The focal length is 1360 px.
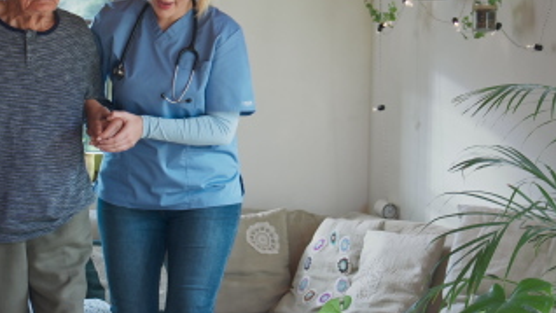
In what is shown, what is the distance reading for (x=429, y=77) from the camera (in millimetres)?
4930

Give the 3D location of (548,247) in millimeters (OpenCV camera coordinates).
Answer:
(721, 243, 3706)

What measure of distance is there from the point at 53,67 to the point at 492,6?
194cm

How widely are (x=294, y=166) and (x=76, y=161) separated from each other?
2527 mm

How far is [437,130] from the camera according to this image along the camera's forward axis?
4859mm

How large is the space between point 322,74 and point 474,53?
912 mm

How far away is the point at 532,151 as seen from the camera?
420 centimetres

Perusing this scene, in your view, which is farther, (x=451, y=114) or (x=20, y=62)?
(x=451, y=114)

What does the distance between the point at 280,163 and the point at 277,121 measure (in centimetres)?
16

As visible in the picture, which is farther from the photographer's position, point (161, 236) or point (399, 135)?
point (399, 135)

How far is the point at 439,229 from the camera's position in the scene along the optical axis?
444cm

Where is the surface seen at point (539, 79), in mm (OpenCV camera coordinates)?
(796, -235, 4207)

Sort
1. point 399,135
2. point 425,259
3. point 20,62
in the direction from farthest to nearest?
point 399,135 > point 425,259 > point 20,62

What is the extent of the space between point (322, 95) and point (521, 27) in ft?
4.06

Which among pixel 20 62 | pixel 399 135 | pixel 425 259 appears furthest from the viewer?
pixel 399 135

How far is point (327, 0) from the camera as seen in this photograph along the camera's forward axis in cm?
535

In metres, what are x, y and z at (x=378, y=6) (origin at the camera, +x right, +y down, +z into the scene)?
(0.39, -0.59, 5.36)

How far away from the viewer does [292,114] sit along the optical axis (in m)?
5.32

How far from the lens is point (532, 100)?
420 cm

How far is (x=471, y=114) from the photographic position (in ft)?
15.1

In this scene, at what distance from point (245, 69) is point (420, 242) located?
129cm

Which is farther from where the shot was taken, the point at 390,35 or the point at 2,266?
the point at 390,35

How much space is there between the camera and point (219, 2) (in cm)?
514
